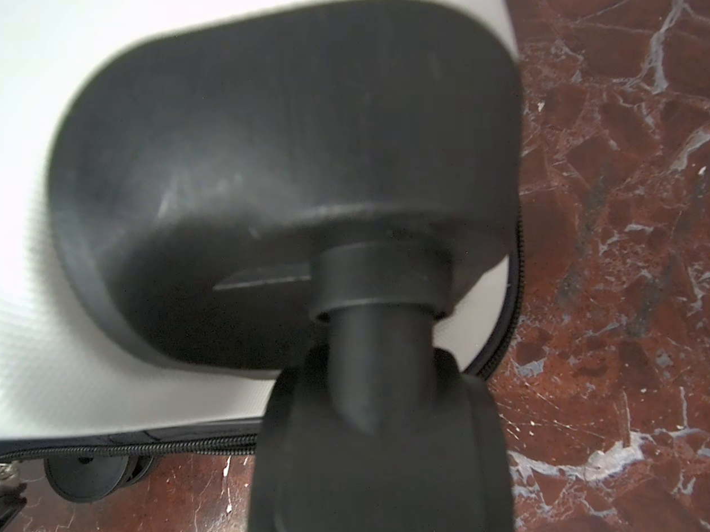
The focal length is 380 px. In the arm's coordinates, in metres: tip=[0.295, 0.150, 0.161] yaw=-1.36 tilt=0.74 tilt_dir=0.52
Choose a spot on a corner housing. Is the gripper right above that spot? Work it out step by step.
Corner housing: at (288, 185)
Spot straight below the gripper: (432, 435)
Offset right in the picture ~ 0.005 m (measured in the arm's xy plane; from this camera angle, the point appears left of the landing spot)
Offset up in the picture ~ 0.053 m
Picture right, in the arm's axes = (cos(yaw), sin(yaw)) = (cos(-1.36), sin(-1.36)) = (0.209, -0.978)
Picture up, in the arm's axes = (-sin(yaw), cos(yaw)) = (0.978, 0.209)
Move = offset right * picture right + offset up * picture up = 0.005 * (0.209, -0.978) + 0.053 * (0.978, 0.209) = (0.053, 0.006) m
New position = tip + move = (0.295, 0.150) + (0.053, 0.006) = (0.348, 0.156) m
Length of the move = sqrt(0.053**2 + 0.006**2) = 0.053 m
Lined up (within 0.02 m)? 0.053 >= 0.02, so no
